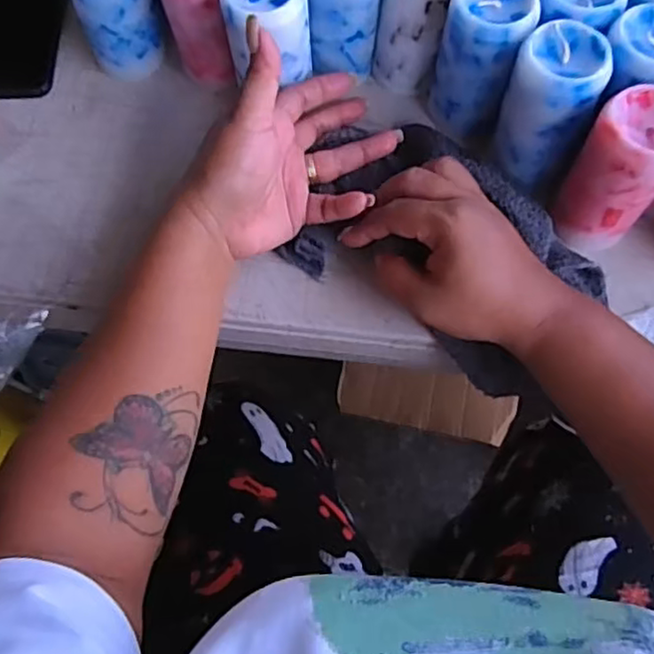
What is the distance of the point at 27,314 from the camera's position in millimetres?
429

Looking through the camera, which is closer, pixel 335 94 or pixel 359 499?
pixel 335 94

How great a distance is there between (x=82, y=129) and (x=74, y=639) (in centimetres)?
34.1

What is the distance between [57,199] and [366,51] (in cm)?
23.2

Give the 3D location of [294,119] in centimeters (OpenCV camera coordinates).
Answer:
(-2.1, -13.2, 41.7)

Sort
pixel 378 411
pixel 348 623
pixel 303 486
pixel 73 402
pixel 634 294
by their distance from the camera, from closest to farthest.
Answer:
1. pixel 348 623
2. pixel 73 402
3. pixel 634 294
4. pixel 303 486
5. pixel 378 411

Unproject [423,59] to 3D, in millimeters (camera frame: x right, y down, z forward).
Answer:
(63, -176, 433)

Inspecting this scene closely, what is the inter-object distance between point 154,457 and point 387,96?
29.7cm

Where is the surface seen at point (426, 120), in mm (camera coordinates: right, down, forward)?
(69, -146, 464)

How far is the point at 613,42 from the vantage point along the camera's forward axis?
0.367 meters

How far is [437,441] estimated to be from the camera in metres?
1.124

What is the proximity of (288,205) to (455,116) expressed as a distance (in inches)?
5.12

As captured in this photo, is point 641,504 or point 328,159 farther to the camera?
point 328,159

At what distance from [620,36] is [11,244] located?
389 mm

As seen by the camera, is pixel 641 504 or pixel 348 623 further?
pixel 641 504

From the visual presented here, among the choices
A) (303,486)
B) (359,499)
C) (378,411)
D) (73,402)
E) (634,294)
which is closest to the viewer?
(73,402)

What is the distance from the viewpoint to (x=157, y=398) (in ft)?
1.125

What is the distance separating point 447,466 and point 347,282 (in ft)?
2.535

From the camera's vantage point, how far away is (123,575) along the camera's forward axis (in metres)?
0.329

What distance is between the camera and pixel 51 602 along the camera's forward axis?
0.272 meters

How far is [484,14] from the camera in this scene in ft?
1.241

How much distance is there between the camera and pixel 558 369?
0.351 metres

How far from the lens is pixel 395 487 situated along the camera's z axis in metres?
1.123
